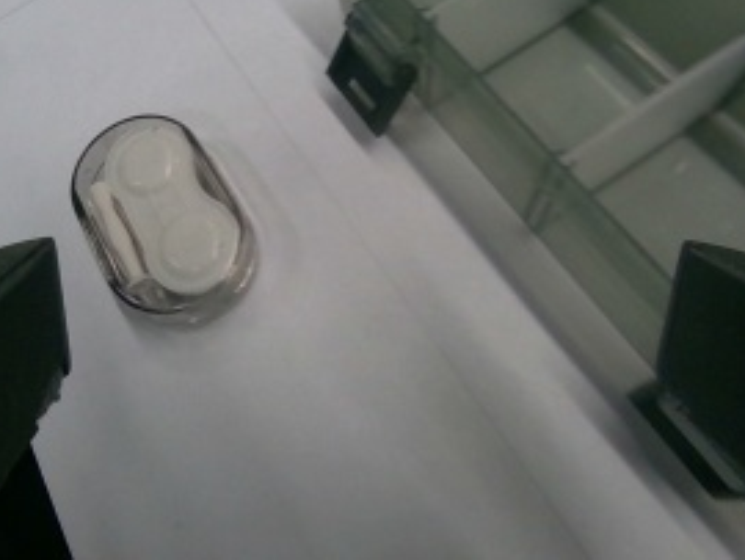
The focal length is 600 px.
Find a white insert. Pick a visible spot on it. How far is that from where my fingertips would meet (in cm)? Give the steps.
Where the fingertips would meet: at (352, 263), depth ≈ 11.2 cm
White insert: at (166, 230), depth ≈ 16.4 cm
Ahead = object depth - fingertip depth = 16.4 - 11.2 = 5.2 cm
Right of the fingertips ≈ -4.7 cm
Down from the fingertips ≈ -0.6 cm
Distance = √(ahead² + right² + down²) = √(5.2² + (-4.7)² + (-0.6)²) = 7.0 cm
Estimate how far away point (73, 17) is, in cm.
22.1
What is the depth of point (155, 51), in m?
0.209
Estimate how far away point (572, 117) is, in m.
0.172
